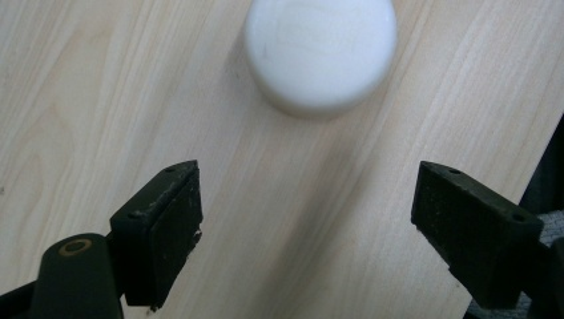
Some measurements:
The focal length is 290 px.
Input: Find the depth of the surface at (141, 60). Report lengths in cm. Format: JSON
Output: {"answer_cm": 15.8}
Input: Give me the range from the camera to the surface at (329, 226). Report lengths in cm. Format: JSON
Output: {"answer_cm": 15.1}
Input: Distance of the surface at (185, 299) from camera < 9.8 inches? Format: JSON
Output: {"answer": true}
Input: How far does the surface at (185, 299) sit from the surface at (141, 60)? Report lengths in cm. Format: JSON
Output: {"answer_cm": 13.5}
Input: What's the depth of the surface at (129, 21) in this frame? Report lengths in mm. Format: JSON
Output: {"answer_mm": 159}
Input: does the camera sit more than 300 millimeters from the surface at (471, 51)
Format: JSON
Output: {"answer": false}
